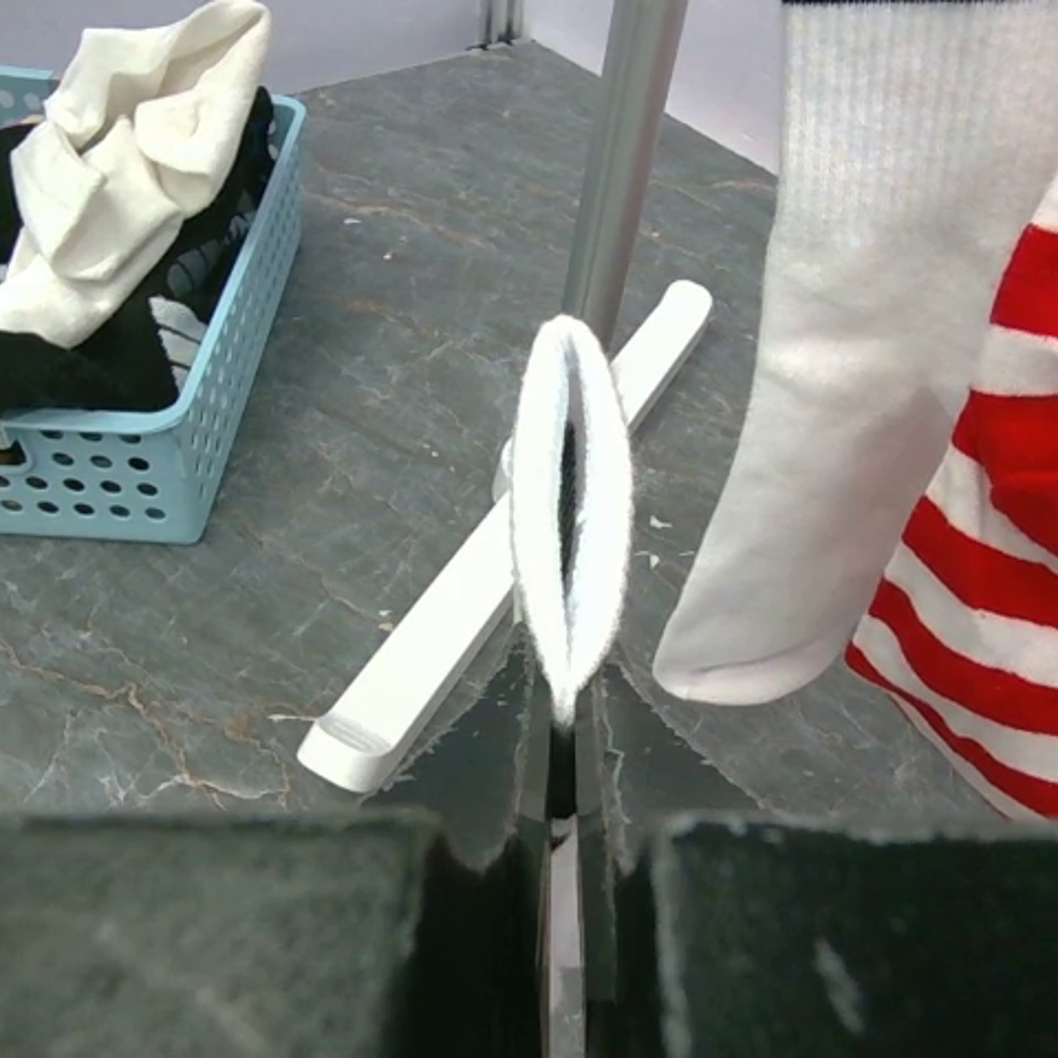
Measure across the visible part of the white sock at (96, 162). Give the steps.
Real size ≈ 7.4 cm
Edges: (38, 128), (187, 217)
Size in the image = √((187 − 38)² + (217 − 128)²) = 174 px
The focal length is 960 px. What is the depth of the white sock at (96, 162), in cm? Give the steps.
Distance from the camera = focal length × real size / size in the image = 960 × 7.4 / 174 = 40.8 cm
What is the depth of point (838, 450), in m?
0.243
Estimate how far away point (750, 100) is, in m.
0.762
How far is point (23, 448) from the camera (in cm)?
36.7
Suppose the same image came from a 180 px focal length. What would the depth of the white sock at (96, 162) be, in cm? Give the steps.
Distance from the camera = focal length × real size / size in the image = 180 × 7.4 / 174 = 7.7 cm
